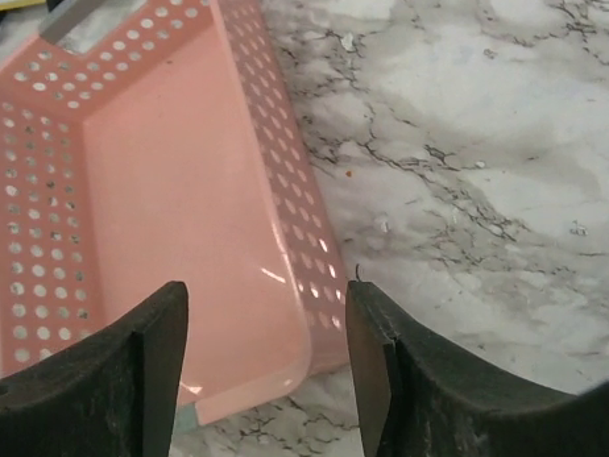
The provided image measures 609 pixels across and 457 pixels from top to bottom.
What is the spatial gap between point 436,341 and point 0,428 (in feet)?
0.238

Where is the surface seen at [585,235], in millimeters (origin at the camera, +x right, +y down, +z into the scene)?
(130, 3, 242)

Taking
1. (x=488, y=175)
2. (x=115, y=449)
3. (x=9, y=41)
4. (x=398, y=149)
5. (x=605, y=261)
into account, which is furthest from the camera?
(x=9, y=41)

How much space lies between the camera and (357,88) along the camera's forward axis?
31.9 cm

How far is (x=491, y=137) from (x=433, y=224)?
5.4 centimetres

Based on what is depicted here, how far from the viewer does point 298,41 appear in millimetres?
351

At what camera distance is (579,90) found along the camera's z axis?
0.257 meters

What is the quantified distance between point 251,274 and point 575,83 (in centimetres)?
20.9

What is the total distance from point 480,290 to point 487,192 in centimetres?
5.0

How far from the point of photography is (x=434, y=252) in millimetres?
275

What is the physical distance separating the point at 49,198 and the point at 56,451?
0.379 m

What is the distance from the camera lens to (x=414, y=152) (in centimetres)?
29.3

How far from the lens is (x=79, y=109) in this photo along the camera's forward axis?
16.80 inches

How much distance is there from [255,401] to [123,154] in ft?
0.895

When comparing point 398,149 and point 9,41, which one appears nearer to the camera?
point 398,149

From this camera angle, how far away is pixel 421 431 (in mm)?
74

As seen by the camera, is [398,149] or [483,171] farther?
[398,149]

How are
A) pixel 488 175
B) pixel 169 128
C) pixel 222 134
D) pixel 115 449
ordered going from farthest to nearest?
pixel 169 128 → pixel 222 134 → pixel 488 175 → pixel 115 449

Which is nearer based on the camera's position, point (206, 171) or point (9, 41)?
point (206, 171)

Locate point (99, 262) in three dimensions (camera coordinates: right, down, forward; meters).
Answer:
(-0.161, 0.027, 0.403)

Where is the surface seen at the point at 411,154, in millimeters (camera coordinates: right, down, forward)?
(60, -41, 293)

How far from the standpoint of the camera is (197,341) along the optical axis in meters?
0.339

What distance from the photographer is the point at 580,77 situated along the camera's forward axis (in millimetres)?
258
